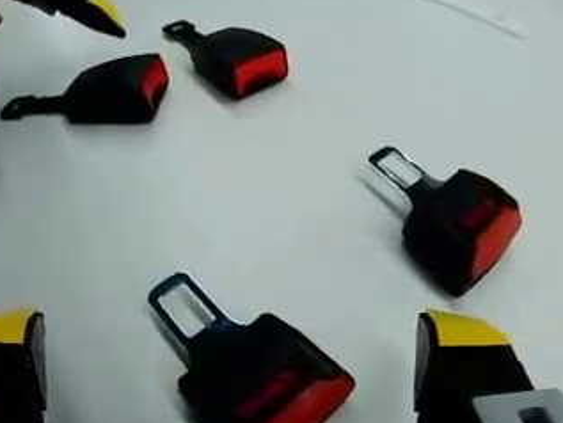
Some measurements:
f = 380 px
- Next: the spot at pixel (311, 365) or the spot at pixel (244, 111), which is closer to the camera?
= spot at pixel (311, 365)
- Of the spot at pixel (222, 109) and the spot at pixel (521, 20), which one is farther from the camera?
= spot at pixel (521, 20)
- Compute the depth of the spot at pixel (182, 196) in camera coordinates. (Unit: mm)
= 206
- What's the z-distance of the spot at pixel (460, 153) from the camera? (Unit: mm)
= 225
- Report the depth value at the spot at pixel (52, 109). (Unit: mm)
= 256
